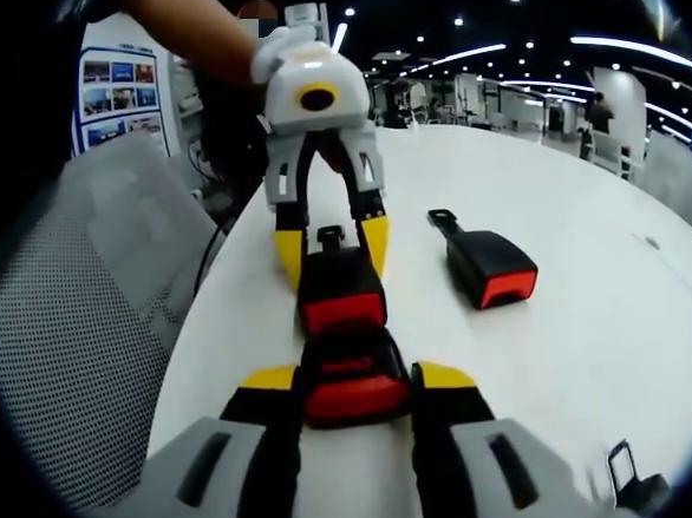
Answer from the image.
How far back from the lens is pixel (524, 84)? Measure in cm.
Approx. 353.8 cm.
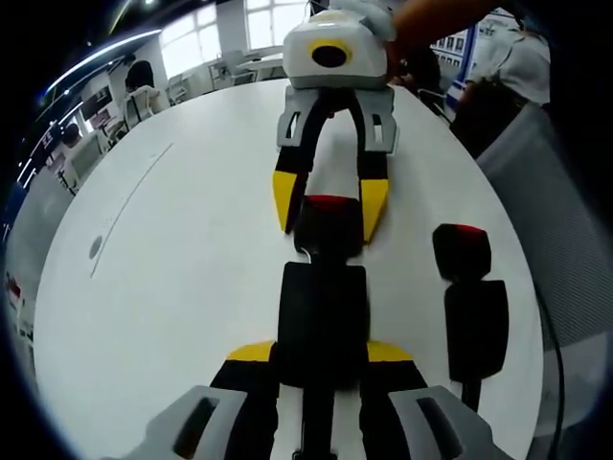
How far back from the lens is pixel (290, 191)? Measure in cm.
Approx. 15.3 cm.
